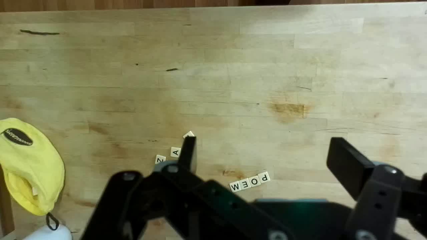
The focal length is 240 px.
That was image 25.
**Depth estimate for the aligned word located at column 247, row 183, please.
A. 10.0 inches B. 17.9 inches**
B

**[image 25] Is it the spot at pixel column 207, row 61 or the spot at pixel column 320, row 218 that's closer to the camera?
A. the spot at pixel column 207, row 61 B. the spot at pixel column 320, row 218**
B

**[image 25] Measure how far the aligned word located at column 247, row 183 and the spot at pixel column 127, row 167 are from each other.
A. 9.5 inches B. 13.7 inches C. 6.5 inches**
A

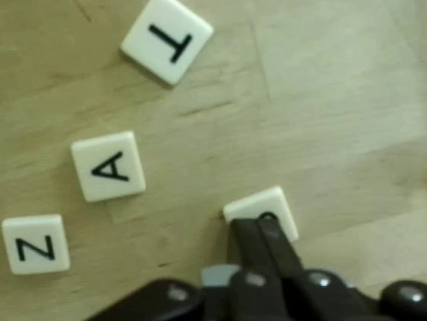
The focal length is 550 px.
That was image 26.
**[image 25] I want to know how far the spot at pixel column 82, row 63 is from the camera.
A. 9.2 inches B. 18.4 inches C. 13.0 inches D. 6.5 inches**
B

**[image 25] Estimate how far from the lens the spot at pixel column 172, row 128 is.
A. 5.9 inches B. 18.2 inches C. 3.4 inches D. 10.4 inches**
B

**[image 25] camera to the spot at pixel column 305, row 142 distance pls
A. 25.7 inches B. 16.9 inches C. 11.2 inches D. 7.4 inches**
B

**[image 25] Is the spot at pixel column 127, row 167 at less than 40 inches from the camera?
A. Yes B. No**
A

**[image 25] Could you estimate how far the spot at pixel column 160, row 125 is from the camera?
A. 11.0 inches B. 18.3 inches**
B

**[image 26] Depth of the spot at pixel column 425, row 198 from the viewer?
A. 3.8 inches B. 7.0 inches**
B

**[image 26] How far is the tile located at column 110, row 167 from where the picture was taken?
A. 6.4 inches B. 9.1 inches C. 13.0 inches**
A

